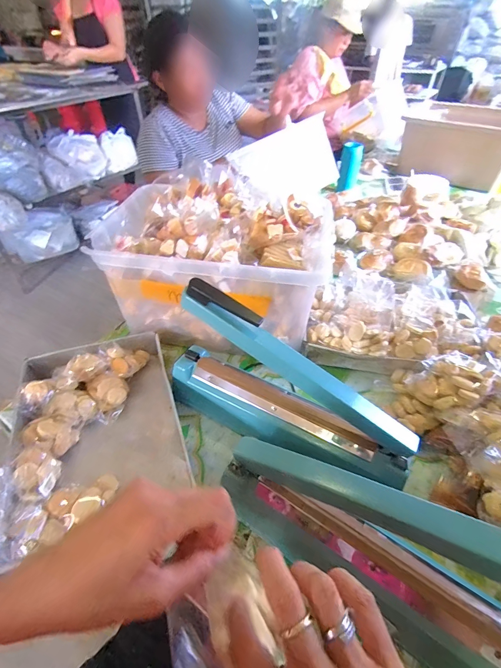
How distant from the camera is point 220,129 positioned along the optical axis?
1.18 m

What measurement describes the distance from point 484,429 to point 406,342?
190 millimetres

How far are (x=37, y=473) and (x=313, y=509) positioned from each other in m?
0.38

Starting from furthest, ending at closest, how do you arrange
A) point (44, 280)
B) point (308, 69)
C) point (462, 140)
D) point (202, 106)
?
point (44, 280) → point (308, 69) → point (462, 140) → point (202, 106)

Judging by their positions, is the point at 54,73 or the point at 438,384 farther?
the point at 54,73

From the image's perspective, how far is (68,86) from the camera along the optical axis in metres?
1.72

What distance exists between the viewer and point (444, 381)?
54.7 cm

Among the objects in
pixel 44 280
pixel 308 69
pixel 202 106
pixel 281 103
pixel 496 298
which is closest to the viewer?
pixel 496 298

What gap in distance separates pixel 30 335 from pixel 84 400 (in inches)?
71.13

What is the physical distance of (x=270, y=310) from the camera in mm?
587

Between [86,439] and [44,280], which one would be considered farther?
[44,280]

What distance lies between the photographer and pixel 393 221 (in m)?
1.00

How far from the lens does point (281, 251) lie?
0.59 m

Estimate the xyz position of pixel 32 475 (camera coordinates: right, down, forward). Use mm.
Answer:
(-300, 194, 459)

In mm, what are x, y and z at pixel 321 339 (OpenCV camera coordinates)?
(140, 11, 655)

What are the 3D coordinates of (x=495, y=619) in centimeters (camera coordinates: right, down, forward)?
(23.9, 27.8, 32.5)

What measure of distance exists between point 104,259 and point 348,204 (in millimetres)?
879

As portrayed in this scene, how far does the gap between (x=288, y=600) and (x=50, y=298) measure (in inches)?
90.33

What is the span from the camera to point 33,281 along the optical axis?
6.611 ft

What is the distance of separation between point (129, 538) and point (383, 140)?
2.04 meters

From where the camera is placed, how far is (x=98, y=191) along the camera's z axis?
231.0 centimetres

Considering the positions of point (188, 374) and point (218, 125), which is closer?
point (188, 374)

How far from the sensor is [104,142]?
6.504 ft
